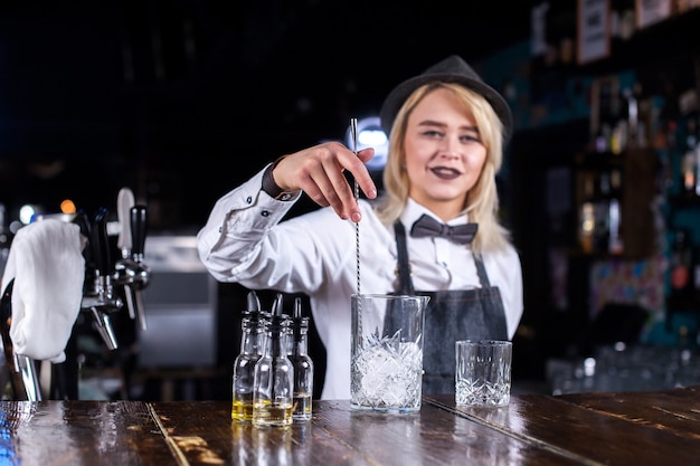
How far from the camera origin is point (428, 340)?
92.9 inches

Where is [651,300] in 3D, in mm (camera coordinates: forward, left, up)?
(5176, -1658, -369)

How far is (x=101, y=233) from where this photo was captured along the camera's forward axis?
81.6 inches

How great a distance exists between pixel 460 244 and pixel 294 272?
19.2 inches

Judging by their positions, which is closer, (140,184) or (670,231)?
(670,231)

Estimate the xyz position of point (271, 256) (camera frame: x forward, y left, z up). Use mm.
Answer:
(2230, 187, -56)

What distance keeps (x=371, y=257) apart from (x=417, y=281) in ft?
0.45

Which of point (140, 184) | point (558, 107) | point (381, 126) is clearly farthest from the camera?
point (140, 184)

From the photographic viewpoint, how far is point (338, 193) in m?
1.67

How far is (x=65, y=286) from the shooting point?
1950 mm

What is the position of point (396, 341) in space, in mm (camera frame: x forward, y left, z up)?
(1633, -81, -188)

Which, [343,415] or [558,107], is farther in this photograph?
[558,107]

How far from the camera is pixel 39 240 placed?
1942 millimetres

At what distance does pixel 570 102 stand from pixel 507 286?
3.70 metres

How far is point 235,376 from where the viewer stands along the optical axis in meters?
1.53

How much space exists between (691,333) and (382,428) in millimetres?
3713

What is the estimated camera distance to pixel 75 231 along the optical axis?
201 centimetres

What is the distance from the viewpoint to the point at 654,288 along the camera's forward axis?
5.14 meters

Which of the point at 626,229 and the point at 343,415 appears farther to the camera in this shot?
the point at 626,229

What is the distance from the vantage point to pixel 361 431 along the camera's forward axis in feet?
4.76

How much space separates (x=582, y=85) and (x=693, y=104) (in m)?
1.28

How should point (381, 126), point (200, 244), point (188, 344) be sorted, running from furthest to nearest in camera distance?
point (188, 344) → point (381, 126) → point (200, 244)

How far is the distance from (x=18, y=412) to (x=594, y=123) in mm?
4674
